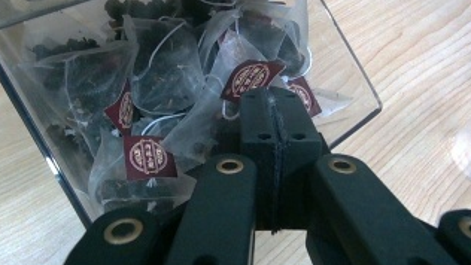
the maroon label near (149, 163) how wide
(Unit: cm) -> 1.8 centimeters
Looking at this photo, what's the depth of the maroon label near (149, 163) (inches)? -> 5.1 inches
